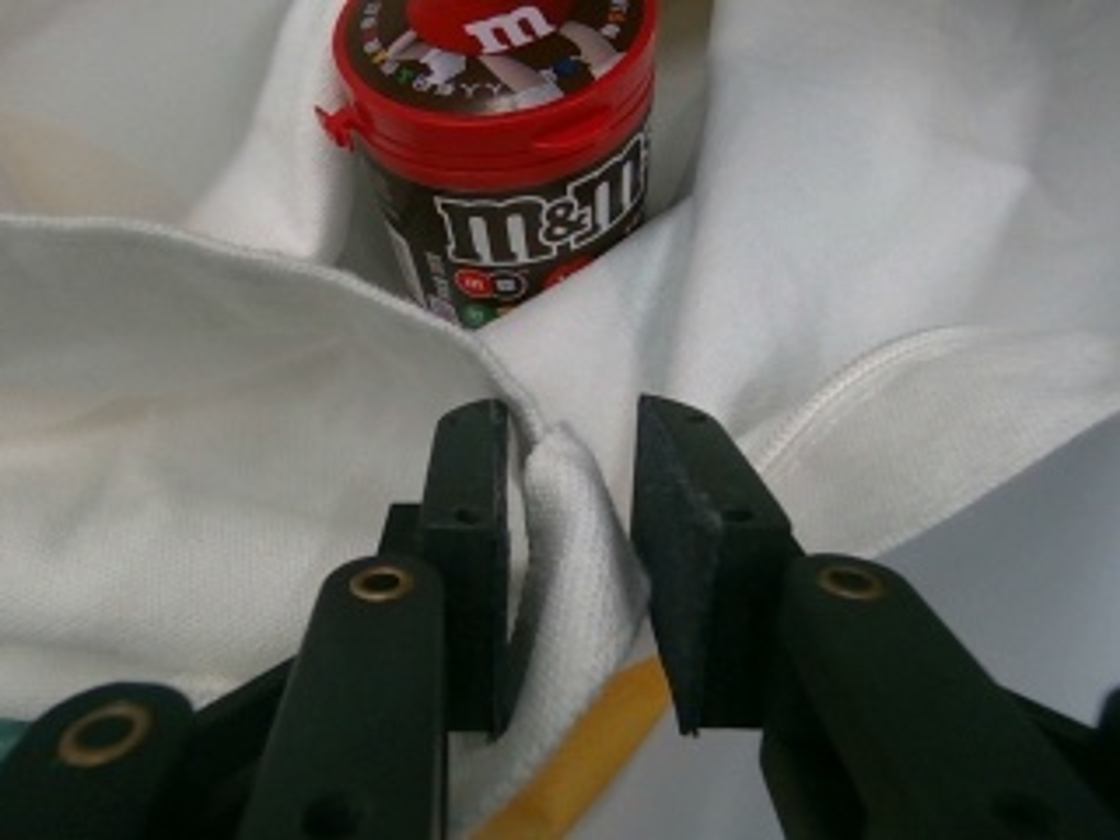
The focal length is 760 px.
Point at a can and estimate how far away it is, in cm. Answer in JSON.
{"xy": [491, 120], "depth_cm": 13.3}
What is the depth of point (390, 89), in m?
0.140
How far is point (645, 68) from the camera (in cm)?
14.2
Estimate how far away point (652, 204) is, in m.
0.188
